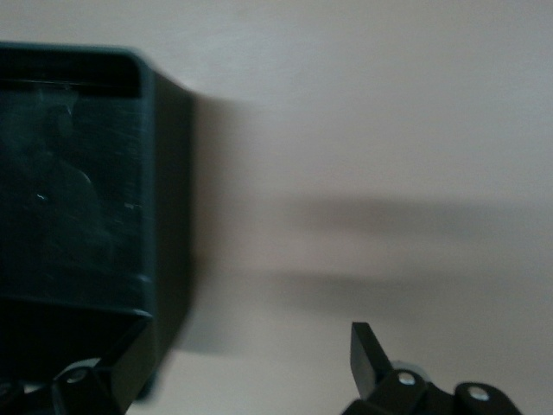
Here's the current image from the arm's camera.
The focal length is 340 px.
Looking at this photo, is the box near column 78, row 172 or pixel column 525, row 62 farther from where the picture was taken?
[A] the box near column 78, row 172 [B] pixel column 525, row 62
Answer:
[A]
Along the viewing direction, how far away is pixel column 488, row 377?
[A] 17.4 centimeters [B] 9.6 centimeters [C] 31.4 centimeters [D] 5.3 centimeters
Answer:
[C]
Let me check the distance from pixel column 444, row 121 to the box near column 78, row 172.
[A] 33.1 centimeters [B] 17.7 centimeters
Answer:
[A]
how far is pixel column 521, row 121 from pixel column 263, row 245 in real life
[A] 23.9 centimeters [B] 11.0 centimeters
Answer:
[A]
